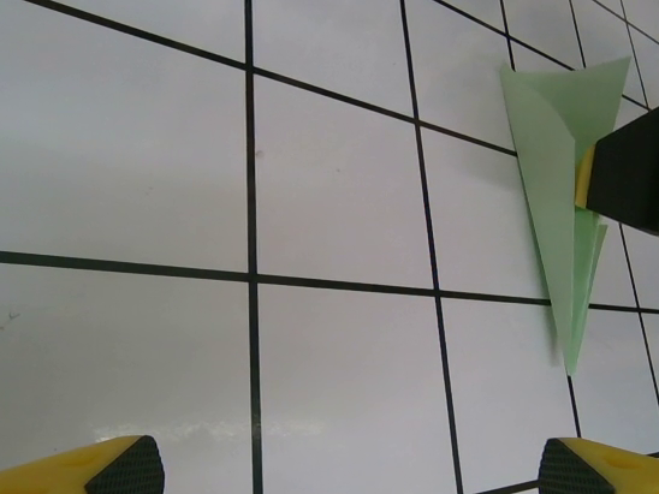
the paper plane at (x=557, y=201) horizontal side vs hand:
right
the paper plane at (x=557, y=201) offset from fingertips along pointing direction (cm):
20.8
